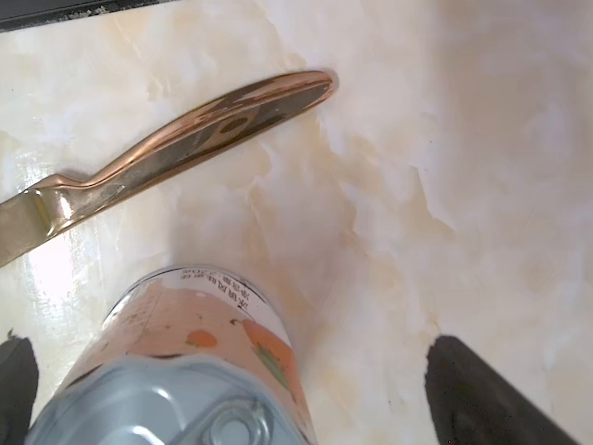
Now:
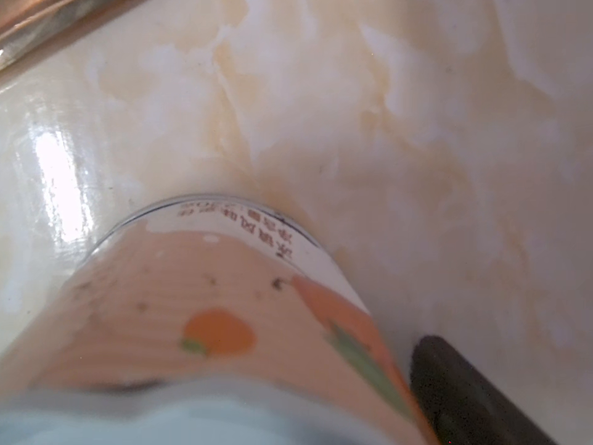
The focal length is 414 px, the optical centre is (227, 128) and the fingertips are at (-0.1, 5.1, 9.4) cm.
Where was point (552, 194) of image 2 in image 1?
[456, 290]
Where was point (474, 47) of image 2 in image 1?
[407, 197]
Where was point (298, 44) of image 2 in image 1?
[301, 189]
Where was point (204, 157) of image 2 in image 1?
[240, 256]
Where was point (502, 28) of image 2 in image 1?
[423, 187]
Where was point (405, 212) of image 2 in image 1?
[365, 297]
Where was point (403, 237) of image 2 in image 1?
[363, 313]
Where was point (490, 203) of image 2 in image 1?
[418, 294]
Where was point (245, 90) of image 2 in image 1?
[267, 216]
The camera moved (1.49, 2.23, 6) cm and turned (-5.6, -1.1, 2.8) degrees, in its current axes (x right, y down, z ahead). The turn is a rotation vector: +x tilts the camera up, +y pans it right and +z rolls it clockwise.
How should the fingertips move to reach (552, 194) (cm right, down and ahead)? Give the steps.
Match in image 1: (456, 290)
Lens distortion: small
With the camera's turn undone = (456, 290) rotated by (5.6, 1.1, -2.8) degrees = (466, 235)
Disparity in x = 466 - 552 = -86 px
Pixels from centre = 466 - 227 = 239 px
Depth = (focal length × move right - pixels from centre × move ahead) / disparity = (414 × 1.49 - 239 × 6) / (-86) = (616.86 - 1434) / (-86) = -817.14 / (-86) = 9.5 cm
Right of the camera = (x - centre x) × depth / focal length = (552 - 227) × 9.5 / 414 = 7.5 cm
Down from the camera = (y - centre y) × depth / focal length = (194 - 128) × 9.5 / 414 = 1.5 cm
Offset = (right, down, depth) - fingertips = (7.5, 1.5, 9.5) - (-0.1, 5.1, 9.4) = (7.6, -3.6, 0.1) cm
Would closing now pinch that exact spot? no
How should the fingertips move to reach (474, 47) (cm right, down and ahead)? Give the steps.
Match in image 1: (407, 197)
Lens distortion: small, but non-square pixels can throw off triangulation
Estimated depth ≈ 9.2 cm
Right of the camera = (x - centre x) × depth / focal length = (474 - 227) × 9.2 / 414 = 5.5 cm
Down from the camera = (y - centre y) × depth / focal length = (47 - 128) × 9.2 / 414 = -1.8 cm
Offset = (right, down, depth) - fingertips = (5.5, -1.8, 9.2) - (-0.1, 5.1, 9.4) = (5.6, -6.9, -0.2) cm
Would closing now pinch that exact spot? no
